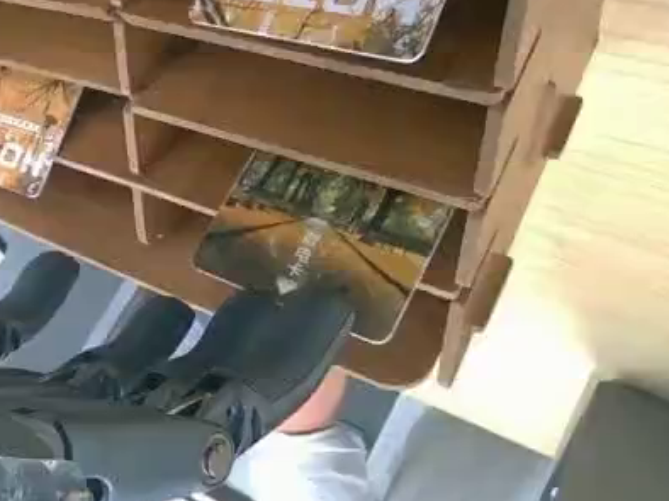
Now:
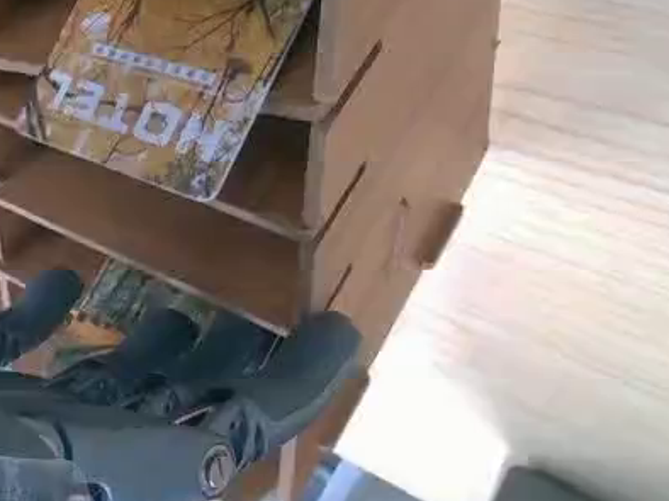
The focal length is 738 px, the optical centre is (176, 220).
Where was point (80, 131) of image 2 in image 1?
[264, 13]
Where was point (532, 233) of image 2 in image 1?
[643, 127]
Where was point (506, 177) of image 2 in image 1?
[618, 70]
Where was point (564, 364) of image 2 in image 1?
[664, 265]
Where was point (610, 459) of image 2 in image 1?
out of view
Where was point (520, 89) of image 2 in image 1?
out of view
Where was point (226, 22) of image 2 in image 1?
out of view
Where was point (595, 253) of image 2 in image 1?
out of view
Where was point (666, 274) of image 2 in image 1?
out of view
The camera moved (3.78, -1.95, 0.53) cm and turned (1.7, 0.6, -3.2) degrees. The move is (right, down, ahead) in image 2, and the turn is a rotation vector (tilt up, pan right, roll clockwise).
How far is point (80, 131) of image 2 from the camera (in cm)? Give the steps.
Match in image 1: (264, 13)
Lens distortion: small
Without the rotation = (264, 13) rotated by (-1.7, -0.6, 3.2) degrees = (266, 42)
Disparity in x = 266 - 80 = 186 px
Pixels from centre = 266 - 176 = 90 px
Depth = (focal length * move right - pixels from centre * move ahead) / disparity = (738 * 3.78 - 90 * 0.53) / 186 = (2789.64 - 47.7) / 186 = 2741.94 / 186 = 14.7 cm
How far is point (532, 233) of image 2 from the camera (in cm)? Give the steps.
Match in image 1: (643, 127)
Lens distortion: small
Without the rotation = (643, 127) rotated by (-1.7, -0.6, 3.2) degrees = (635, 175)
Disparity in x = 635 - 532 = 103 px
Pixels from centre = 635 - 176 = 459 px
Depth = (focal length * move right - pixels from centre * move ahead) / disparity = (738 * 3.78 - 459 * 0.53) / 103 = (2789.64 - 243.27) / 103 = 2546.37 / 103 = 24.7 cm
